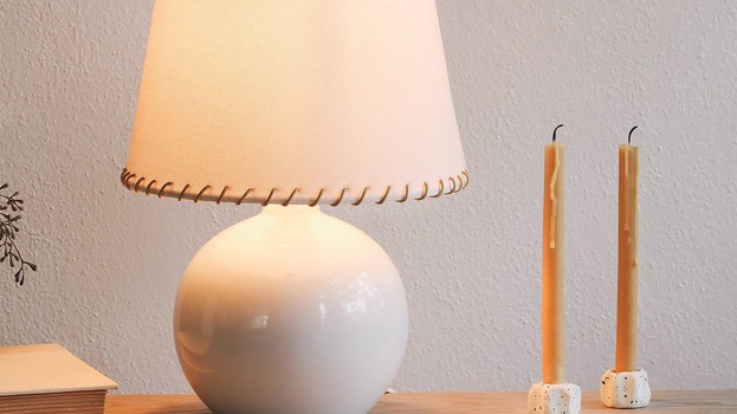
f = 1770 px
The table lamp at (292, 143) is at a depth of 1.32 metres.
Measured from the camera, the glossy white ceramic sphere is 1.37 metres away.
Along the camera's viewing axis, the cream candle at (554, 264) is 1.46 metres out.
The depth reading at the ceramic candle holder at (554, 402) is 1.46 metres.
